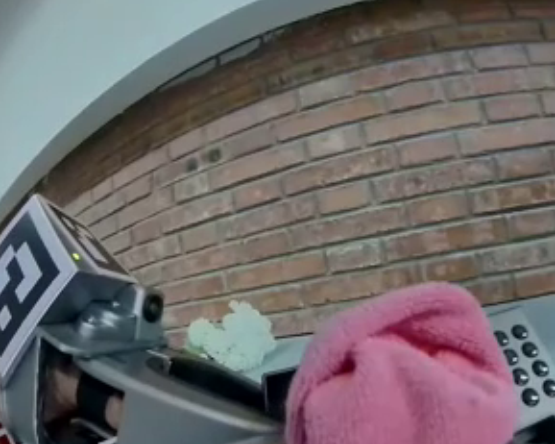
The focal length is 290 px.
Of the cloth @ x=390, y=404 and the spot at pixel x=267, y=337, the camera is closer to the cloth @ x=390, y=404.
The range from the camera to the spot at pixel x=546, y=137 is 38.7 cm.
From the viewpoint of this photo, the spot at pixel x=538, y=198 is 38.8 cm away.
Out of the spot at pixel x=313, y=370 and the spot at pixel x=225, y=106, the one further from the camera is the spot at pixel x=225, y=106.
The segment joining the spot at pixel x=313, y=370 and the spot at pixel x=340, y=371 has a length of 0.7 cm.
